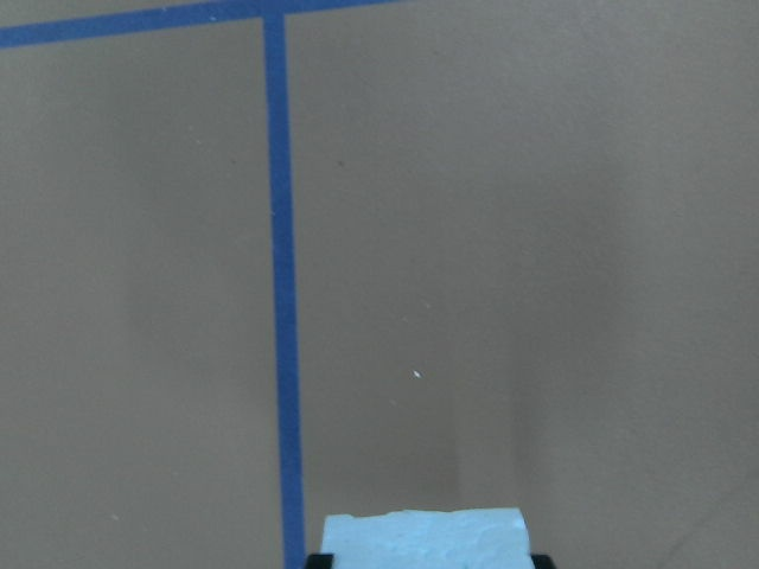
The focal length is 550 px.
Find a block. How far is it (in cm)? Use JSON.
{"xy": [426, 541], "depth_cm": 15.8}
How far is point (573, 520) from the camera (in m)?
0.22
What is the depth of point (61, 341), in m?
0.25
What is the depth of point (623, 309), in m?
0.22
